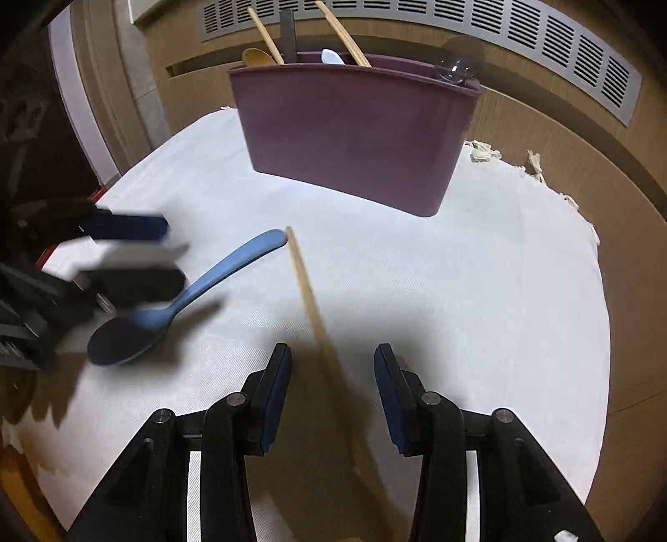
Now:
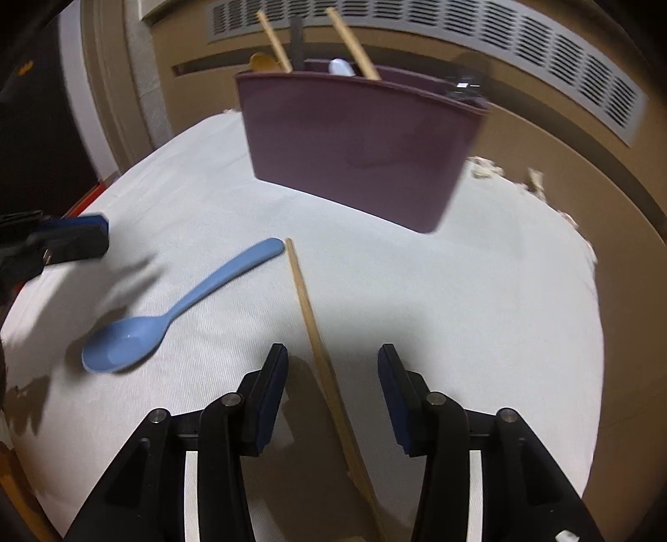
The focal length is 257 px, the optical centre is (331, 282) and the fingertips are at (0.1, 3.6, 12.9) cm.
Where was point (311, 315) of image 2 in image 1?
[313, 303]
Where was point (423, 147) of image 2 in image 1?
[418, 130]
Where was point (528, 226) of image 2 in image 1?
[528, 209]
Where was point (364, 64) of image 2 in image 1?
[354, 53]
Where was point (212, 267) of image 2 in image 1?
[215, 259]
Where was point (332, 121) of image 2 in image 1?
[326, 110]
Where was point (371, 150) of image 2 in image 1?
[366, 136]
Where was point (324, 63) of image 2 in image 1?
[316, 55]
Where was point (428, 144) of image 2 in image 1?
[423, 127]
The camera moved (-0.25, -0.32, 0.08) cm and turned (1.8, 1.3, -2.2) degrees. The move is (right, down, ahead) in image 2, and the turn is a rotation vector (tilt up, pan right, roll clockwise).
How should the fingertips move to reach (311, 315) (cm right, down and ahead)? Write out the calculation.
Match in image 1: (313, 303)
Lens distortion: small
Without the rotation = (313, 303) rotated by (-1.8, -1.3, 2.2) degrees = (306, 310)
Shift in x = 306 - 311 = -5 px, too small to triangulate
Estimated depth ≈ 14.5 cm
Right of the camera = (x - centre x) × depth / focal length = (311 - 331) × 14.5 / 257 = -1.1 cm
Down from the camera = (y - centre y) × depth / focal length = (315 - 282) × 14.5 / 257 = 1.9 cm
Offset = (right, down, depth) - fingertips = (-1.1, 1.9, 14.5) - (0.1, 3.6, 12.9) = (-1.2, -1.7, 1.6) cm
Would closing now pinch that exact spot? no
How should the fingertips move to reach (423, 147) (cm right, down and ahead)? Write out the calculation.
Match in image 1: (418, 130)
Lens distortion: too large to triangulate
Estimated depth ≈ 13.2 cm
Right of the camera ≈ 5.5 cm
Down from the camera ≈ -8.1 cm
Offset = (right, down, depth) - fingertips = (5.5, -8.1, 13.2) - (0.1, 3.6, 12.9) = (5.4, -11.7, 0.3) cm
Would closing now pinch that exact spot? no
